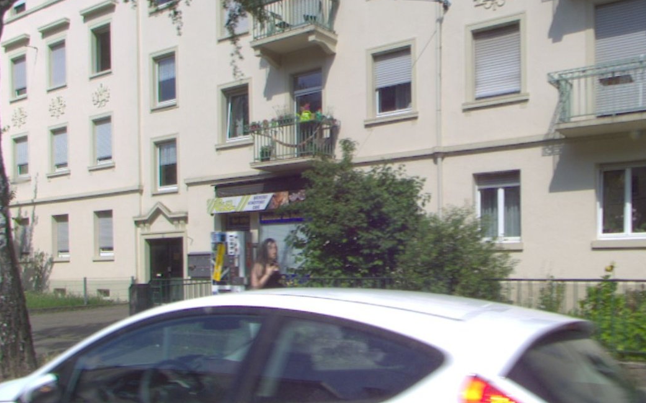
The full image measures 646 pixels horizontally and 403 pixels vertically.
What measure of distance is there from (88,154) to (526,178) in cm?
1718

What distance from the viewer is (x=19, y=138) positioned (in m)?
27.6

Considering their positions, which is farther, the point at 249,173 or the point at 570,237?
the point at 249,173

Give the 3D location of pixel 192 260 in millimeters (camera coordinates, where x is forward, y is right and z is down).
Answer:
(19934, -4091, 1831)

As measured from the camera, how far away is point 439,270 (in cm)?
789

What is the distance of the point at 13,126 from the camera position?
27836 mm

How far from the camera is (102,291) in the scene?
23.5 m

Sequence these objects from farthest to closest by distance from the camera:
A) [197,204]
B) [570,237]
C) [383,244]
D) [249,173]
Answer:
[197,204], [249,173], [570,237], [383,244]

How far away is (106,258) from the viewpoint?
23069 mm

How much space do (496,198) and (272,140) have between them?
697 centimetres

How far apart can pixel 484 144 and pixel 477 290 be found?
6.76m

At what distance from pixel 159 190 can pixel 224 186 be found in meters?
3.74

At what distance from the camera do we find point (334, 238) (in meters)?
9.62

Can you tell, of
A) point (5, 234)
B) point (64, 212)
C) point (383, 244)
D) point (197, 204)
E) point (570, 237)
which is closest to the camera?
point (5, 234)

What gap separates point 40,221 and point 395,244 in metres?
20.7

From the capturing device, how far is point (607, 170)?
1244 cm

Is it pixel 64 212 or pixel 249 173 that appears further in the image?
pixel 64 212

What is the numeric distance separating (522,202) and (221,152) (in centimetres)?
994

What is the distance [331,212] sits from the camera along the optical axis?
31.8ft

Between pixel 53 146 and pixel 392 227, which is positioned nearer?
pixel 392 227

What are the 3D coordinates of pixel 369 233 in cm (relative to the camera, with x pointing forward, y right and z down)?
(996, 77, 50)

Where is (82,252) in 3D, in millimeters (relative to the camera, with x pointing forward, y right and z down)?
(24172, -8959, 1919)

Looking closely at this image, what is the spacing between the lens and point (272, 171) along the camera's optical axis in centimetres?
1778
